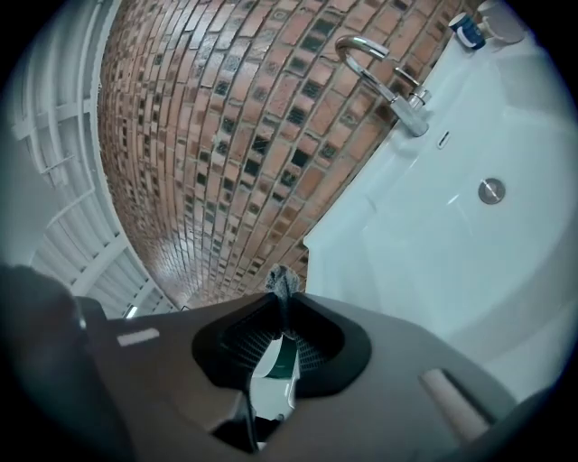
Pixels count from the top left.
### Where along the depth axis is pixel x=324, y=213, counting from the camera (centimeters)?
45 cm.

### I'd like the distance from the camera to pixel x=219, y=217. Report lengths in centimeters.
55 cm.

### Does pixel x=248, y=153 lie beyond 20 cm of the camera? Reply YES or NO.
YES.

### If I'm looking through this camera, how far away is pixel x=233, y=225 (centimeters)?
57 cm.

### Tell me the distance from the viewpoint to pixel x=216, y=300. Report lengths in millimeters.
1271 mm.

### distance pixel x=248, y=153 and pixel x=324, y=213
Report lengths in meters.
0.31 m.

